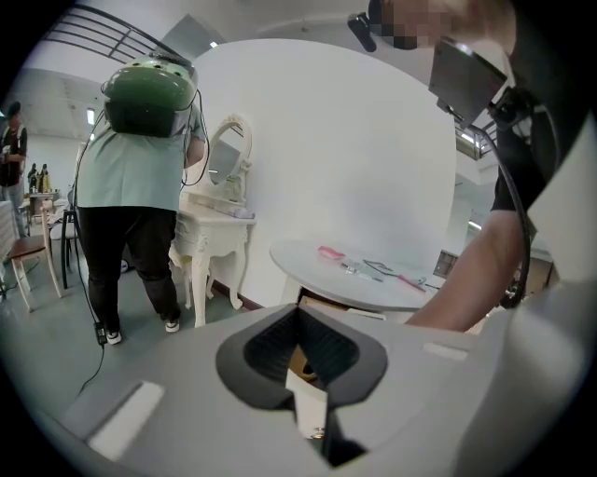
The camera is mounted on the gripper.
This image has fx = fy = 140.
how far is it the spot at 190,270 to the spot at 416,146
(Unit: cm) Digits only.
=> 168.4
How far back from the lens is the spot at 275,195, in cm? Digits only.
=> 95.0
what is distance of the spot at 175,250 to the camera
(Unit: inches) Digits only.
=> 27.6
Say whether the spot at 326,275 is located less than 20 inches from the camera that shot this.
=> Yes.
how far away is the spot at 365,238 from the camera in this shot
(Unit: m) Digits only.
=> 0.799
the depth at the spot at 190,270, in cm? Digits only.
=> 80.9
